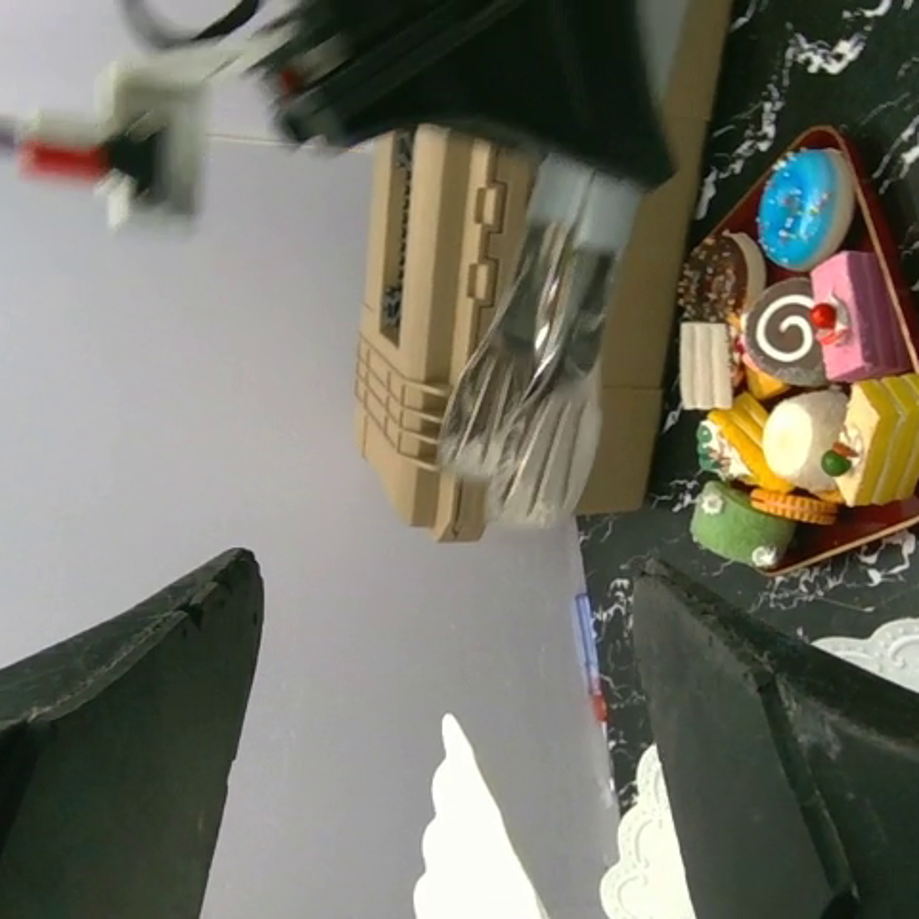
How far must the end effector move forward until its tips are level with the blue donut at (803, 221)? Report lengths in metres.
about 0.325 metres
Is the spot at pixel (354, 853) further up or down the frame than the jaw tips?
down
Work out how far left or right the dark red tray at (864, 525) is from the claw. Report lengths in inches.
right: 9.1 inches
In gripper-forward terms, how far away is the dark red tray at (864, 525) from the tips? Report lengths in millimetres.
about 189 millimetres
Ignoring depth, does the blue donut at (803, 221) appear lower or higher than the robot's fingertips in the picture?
higher
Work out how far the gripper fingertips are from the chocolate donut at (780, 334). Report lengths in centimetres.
about 38.5 centimetres
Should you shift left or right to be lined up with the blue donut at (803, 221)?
right
